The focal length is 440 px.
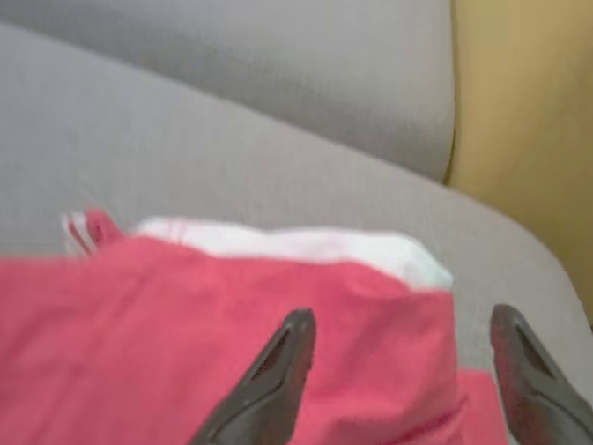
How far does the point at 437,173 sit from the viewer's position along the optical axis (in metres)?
0.50

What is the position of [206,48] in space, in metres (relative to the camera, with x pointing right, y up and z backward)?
(-0.080, 0.161, -0.458)

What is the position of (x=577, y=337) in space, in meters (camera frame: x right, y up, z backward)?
(0.222, -0.089, -0.301)

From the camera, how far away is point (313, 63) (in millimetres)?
477

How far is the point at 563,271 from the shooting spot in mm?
361

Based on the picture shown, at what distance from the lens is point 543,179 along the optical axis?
0.41 m

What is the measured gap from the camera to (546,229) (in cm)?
43.8

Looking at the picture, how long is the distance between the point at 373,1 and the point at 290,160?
38.8 centimetres

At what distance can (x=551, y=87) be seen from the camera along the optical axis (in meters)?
0.38

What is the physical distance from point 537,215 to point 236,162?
320 mm

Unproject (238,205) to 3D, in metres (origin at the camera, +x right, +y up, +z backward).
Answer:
(-0.033, 0.009, -0.279)

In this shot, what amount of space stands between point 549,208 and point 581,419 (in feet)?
1.39

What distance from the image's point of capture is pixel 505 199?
443mm

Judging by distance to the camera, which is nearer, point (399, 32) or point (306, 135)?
point (306, 135)

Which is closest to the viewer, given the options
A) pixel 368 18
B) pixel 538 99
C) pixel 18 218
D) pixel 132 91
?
pixel 18 218

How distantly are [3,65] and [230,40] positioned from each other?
0.20 meters

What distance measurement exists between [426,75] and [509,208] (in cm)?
20.9

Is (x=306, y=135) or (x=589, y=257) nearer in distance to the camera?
(x=306, y=135)

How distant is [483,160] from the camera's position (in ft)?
1.53

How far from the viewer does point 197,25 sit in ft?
1.53

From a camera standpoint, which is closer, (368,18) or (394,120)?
(394,120)

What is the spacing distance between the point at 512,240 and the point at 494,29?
1.090 feet

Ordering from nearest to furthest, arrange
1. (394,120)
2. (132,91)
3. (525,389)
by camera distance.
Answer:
(525,389) < (132,91) < (394,120)
